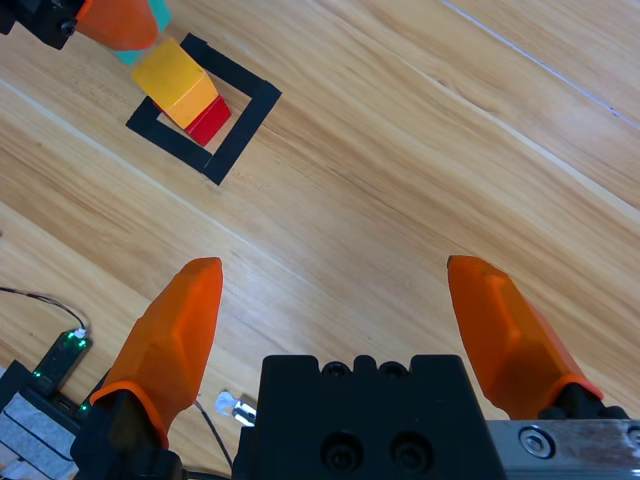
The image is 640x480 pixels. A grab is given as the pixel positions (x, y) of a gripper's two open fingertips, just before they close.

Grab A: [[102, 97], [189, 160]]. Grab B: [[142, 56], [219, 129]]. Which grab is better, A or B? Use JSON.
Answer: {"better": "B", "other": "misses"}

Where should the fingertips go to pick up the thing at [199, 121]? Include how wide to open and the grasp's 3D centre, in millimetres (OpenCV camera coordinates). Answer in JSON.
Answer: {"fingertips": [[147, 129], [217, 57]], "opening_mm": 77, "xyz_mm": [-106, -120, 300]}

